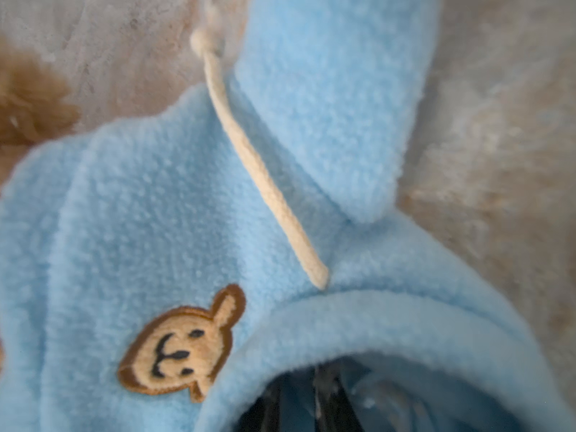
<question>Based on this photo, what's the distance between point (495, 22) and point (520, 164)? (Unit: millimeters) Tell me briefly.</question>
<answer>Straight-line distance, point (495, 22) to point (520, 164): 35 millimetres.</answer>
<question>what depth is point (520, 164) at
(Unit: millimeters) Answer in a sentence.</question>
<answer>From where the picture was taken, point (520, 164) is about 64 millimetres away.</answer>
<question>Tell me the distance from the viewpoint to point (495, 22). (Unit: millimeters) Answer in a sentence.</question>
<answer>The camera's distance to point (495, 22) comes out to 65 millimetres.</answer>
